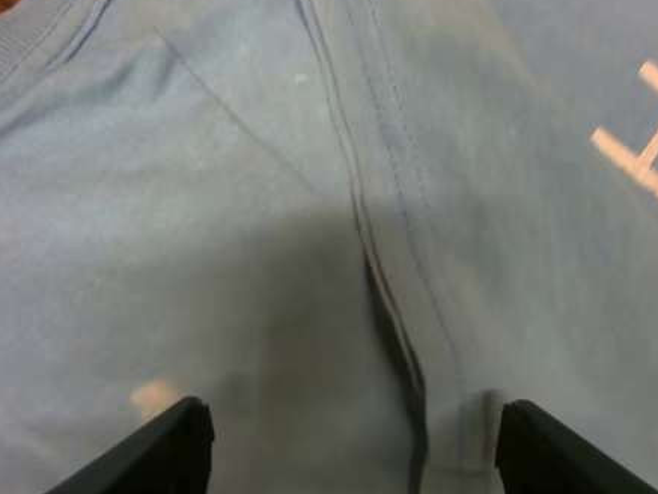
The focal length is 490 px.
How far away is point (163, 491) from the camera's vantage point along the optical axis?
0.249ft

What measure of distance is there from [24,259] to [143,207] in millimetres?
34

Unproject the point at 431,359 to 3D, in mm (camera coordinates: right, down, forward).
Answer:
(26, 28, 121)

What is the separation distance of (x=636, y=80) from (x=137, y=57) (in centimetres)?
14.2

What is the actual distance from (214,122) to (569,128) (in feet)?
0.321

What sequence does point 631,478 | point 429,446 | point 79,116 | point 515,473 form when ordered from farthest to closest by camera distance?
point 79,116 → point 429,446 → point 515,473 → point 631,478

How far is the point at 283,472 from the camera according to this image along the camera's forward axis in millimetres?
122

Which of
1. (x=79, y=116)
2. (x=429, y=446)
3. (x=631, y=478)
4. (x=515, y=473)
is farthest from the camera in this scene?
(x=79, y=116)

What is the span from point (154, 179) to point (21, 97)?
4.6cm

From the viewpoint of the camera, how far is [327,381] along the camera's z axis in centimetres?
12.5

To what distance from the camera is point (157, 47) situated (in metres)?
0.142

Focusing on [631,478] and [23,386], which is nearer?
[631,478]

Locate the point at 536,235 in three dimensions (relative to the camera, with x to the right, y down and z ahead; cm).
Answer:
(5.5, -0.3, 12.6)

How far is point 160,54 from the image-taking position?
5.56 inches

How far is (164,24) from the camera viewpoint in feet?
0.468

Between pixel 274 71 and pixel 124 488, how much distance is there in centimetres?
11.0

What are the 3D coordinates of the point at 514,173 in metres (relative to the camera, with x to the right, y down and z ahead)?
(0.050, -0.020, 0.128)

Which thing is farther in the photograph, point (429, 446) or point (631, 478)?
point (429, 446)

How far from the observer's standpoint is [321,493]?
12.1 cm

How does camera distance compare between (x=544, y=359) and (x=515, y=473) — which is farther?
(x=544, y=359)

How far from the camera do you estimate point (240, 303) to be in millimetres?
129

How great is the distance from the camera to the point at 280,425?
12.4 centimetres

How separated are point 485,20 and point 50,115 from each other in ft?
0.412
